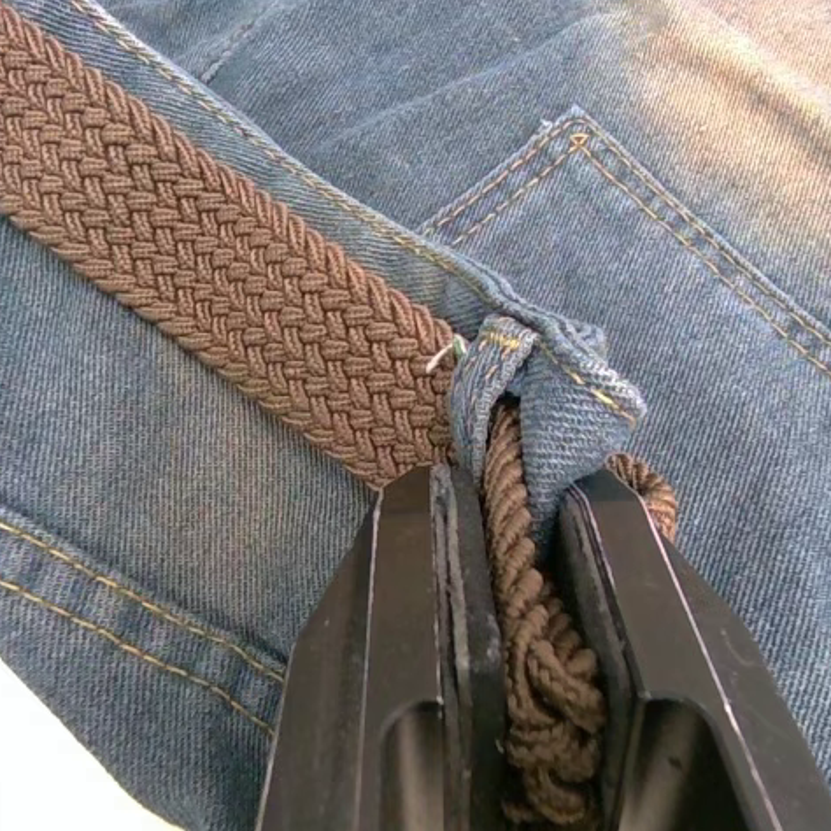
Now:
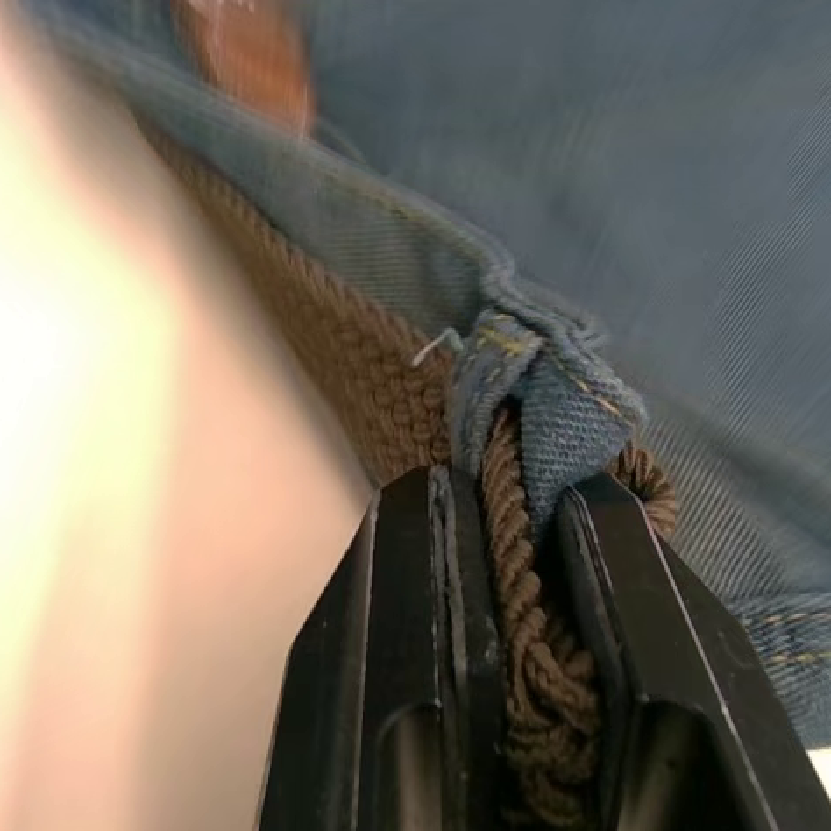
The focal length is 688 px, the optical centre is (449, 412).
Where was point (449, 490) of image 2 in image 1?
on the gripper
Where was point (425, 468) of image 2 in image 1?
on the gripper
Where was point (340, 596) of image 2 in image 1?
on the gripper
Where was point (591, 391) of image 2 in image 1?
moved
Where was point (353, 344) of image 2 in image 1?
moved
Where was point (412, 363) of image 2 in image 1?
moved
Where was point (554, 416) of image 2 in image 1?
moved
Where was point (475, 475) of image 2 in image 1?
on the gripper
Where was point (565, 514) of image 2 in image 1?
on the gripper
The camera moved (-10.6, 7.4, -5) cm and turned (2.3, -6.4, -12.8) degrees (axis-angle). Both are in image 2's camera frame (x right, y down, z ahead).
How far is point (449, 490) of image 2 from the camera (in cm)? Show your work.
In image 1: it moves with the camera, so can't triangulate
Depth by eye: about 7.3 cm
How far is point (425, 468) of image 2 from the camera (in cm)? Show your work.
In image 1: it moves with the camera, so can't triangulate
Depth by eye: about 7.8 cm
